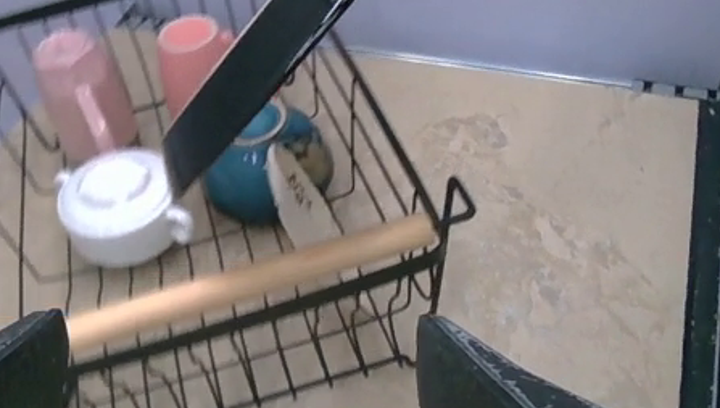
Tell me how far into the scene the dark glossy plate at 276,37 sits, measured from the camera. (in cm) It's 26.9 cm away.
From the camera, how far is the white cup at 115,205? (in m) Depth: 0.560 m.
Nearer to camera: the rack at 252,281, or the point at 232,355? Pretty sure it's the rack at 252,281.
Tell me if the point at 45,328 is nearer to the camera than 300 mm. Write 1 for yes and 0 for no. 1
